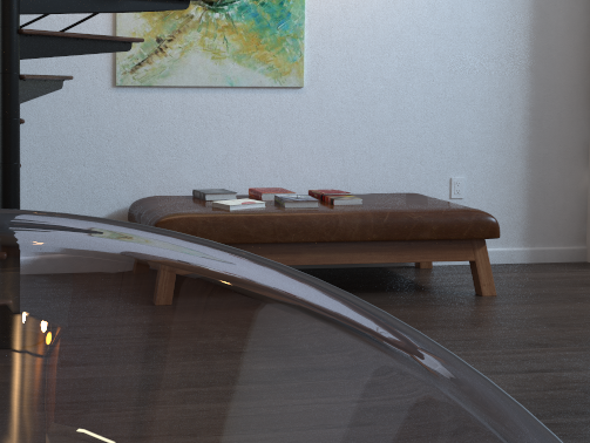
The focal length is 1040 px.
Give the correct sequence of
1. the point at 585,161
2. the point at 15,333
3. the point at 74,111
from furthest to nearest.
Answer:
the point at 585,161 → the point at 74,111 → the point at 15,333

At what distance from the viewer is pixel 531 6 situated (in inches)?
251

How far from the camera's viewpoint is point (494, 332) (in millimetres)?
4738

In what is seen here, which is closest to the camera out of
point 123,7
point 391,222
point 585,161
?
point 123,7

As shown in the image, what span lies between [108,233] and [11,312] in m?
0.07

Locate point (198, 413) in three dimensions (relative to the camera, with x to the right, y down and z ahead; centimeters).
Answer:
(-5, 10, 54)

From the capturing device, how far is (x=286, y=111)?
19.8ft

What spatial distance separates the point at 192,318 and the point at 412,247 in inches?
193

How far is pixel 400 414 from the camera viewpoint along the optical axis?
51 cm

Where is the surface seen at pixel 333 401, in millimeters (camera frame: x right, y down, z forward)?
(18, 89, 527)

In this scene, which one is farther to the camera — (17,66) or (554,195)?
(554,195)

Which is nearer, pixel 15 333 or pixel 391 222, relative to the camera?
pixel 15 333

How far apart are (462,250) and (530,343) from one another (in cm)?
102

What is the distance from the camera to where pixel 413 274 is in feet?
19.9

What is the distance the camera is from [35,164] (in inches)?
223

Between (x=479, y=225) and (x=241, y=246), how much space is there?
4.05ft

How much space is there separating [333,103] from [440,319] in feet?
5.49

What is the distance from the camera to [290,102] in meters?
6.03

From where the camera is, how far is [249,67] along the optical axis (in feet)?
19.4

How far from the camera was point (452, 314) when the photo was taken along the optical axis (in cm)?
506

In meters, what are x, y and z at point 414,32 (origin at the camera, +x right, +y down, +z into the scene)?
(0.70, -1.12, 6.18)

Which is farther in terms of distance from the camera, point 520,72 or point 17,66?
point 520,72

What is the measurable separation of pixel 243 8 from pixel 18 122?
2065 mm
